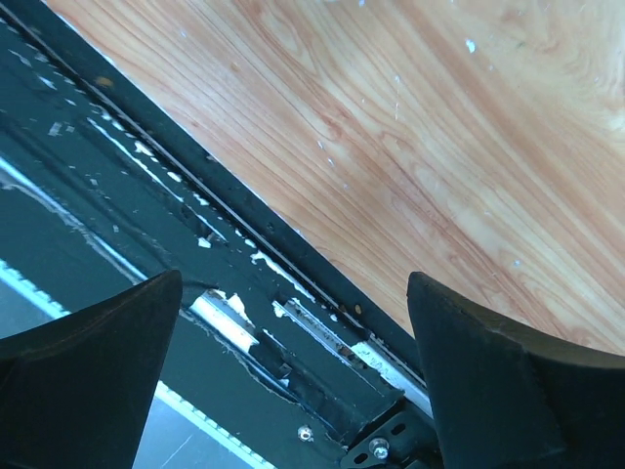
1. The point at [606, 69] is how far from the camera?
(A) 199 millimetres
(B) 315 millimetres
(A) 199 millimetres
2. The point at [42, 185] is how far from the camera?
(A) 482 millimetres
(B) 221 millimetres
(B) 221 millimetres
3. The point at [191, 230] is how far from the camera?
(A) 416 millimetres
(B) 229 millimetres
(B) 229 millimetres
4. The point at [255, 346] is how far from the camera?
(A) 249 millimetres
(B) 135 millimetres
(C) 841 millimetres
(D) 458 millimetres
(A) 249 millimetres
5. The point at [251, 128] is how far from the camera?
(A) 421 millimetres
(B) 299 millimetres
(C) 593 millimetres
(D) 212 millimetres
(D) 212 millimetres
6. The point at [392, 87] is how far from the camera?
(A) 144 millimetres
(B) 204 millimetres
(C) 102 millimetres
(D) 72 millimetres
(B) 204 millimetres
